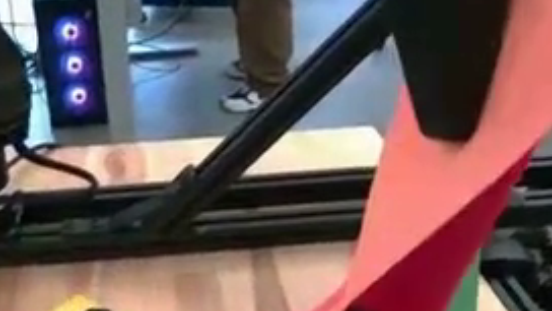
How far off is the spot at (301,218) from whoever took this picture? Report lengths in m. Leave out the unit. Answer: 0.507
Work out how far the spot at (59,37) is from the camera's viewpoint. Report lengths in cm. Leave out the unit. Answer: 223.8
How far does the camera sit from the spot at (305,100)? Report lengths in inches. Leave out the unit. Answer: 17.7
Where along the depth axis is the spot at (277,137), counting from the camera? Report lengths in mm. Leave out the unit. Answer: 458
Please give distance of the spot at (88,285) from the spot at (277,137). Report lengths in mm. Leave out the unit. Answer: 169
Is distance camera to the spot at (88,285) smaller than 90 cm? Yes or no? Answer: Yes
